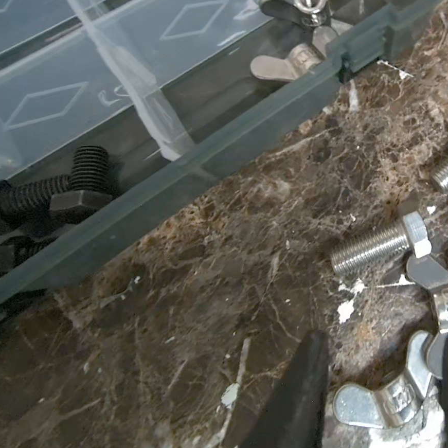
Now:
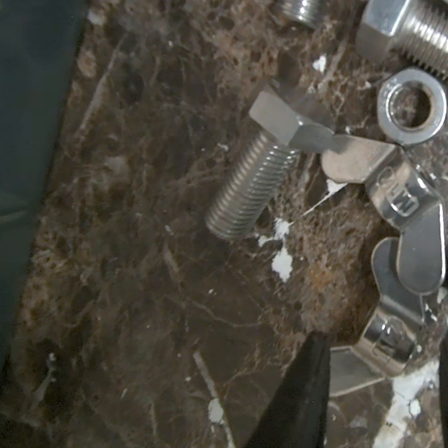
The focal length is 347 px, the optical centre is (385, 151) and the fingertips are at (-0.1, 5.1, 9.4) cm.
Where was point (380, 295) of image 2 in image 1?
[406, 366]
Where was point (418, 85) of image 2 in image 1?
out of view
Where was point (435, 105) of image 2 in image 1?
out of view
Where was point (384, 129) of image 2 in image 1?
out of view
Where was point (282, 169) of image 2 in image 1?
[388, 253]
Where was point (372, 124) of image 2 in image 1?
[442, 258]
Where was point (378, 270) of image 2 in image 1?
[411, 349]
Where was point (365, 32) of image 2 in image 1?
out of view
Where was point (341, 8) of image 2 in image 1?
out of view
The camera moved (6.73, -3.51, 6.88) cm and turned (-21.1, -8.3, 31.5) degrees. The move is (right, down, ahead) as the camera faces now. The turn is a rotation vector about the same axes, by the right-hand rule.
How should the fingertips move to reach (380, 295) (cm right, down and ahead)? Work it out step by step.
In image 1: (406, 366)
Lens distortion: small
Without the rotation = (406, 366) rotated by (21.1, 8.3, -31.5) degrees = (517, 177)
Parallax in x = 517 − 380 = 137 px
Pixels from centre = 517 − 385 = 132 px
Depth = (focal length × move right − pixels from centre × move ahead) / parallax = (347 × 6.73 − 132 × 6.88) / 137 = (2335.31 − 908.16) / 137 = 1427.15 / 137 = 10.4 cm
Right of the camera ≈ -0.2 cm
Down from the camera ≈ 4.0 cm
Offset = (right, down, depth) − fingertips = (-0.2, 4.0, 10.4) − (-0.1, 5.1, 9.4) = (-0.1, -1.1, 1.0) cm
Between the fingers? maybe
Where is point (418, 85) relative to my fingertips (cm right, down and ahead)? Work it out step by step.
In image 1: out of view, so can't triangulate
Estimated depth ≈ 10.8 cm
Right of the camera ≈ 1.0 cm
Down from the camera ≈ -1.9 cm
Offset = (right, down, depth) − fingertips = (1.0, -1.9, 10.8) − (-0.1, 5.1, 9.4) = (1.1, -7.0, 1.4) cm
Between the fingers? no
